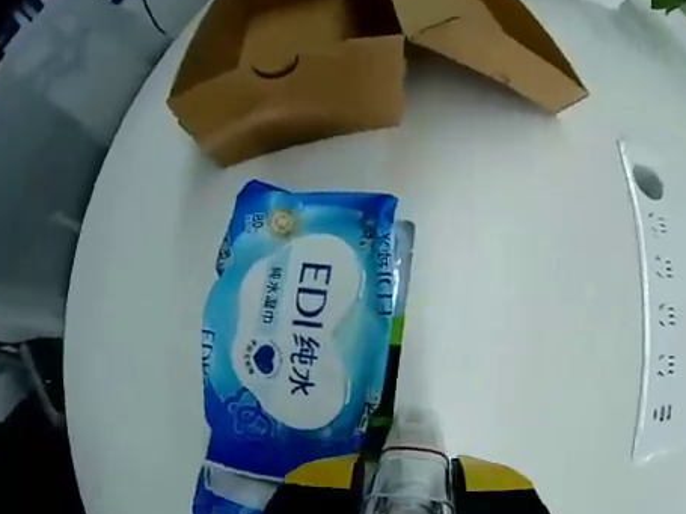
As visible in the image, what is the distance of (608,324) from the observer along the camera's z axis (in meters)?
0.170

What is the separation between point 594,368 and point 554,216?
118 mm

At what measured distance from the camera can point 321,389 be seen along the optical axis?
163mm

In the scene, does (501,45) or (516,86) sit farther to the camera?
(516,86)

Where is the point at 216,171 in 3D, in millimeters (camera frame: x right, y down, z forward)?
(-112, -77, 257)

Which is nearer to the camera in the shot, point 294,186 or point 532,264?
point 532,264

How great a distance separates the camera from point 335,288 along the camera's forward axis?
0.176 m

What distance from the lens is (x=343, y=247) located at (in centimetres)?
18.2

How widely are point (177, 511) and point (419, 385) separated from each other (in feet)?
0.788

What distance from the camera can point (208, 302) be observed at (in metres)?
0.192

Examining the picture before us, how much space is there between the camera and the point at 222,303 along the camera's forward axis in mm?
188

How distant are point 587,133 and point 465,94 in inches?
4.72

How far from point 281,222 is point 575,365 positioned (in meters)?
0.217

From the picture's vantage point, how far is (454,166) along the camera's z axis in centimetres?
22.2

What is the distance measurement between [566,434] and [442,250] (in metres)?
0.159

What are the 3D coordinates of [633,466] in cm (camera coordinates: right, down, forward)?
(22.5, 16.0, 13.0)

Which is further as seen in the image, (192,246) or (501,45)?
(192,246)

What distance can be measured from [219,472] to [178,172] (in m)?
0.248

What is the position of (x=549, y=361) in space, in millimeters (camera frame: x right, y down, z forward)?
(137, 67, 172)

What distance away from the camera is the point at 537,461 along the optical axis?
153mm

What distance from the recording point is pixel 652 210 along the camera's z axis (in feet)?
0.609
